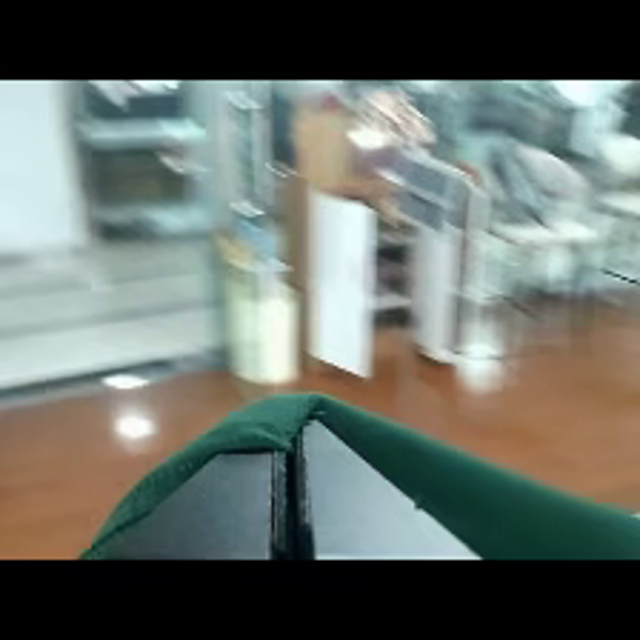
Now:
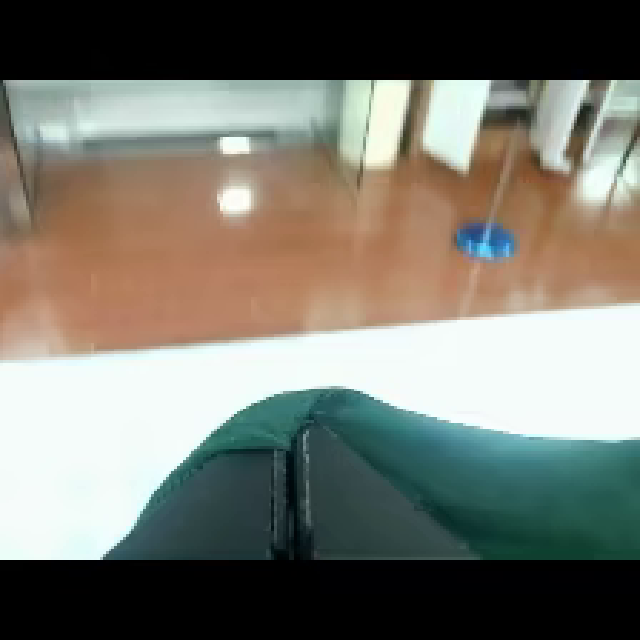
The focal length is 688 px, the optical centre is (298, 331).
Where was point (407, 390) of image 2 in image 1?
out of view
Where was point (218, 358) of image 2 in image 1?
out of view
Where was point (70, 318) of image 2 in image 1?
out of view
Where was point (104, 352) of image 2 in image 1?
out of view
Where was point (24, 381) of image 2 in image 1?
out of view
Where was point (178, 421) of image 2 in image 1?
out of view
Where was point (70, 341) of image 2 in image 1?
out of view
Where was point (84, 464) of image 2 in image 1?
out of view
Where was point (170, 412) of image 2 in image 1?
out of view
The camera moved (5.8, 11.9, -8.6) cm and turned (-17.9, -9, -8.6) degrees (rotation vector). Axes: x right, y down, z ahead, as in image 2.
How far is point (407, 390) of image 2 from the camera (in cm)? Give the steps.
In image 1: out of view, so can't triangulate
Depth: about 99.8 cm
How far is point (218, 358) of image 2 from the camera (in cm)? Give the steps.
In image 1: out of view, so can't triangulate
Depth: about 102.6 cm
